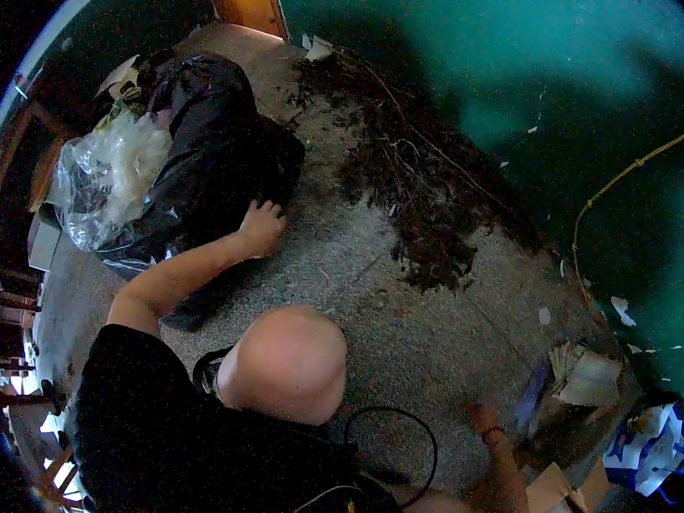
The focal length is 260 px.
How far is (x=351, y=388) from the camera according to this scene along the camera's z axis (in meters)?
0.56

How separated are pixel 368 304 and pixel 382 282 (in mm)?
61

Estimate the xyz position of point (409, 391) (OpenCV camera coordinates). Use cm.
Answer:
(15.2, 31.5, 54.1)

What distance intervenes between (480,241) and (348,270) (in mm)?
343

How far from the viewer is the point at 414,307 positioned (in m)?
0.60

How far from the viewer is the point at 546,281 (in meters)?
0.55

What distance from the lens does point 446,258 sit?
23.98 inches

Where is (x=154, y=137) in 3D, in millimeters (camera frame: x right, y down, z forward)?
(-335, -207, 339)

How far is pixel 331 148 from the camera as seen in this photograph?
0.70m

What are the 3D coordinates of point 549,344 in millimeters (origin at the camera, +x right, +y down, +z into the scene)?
(534, 227, 498)

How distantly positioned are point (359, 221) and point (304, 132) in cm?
33.5

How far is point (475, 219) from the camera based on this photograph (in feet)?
2.00

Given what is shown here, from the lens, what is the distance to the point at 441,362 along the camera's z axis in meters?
0.55

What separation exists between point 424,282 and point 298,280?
301 millimetres

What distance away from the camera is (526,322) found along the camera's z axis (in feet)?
1.76

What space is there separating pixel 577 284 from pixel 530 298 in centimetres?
18.2

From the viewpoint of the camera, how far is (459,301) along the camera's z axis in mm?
587
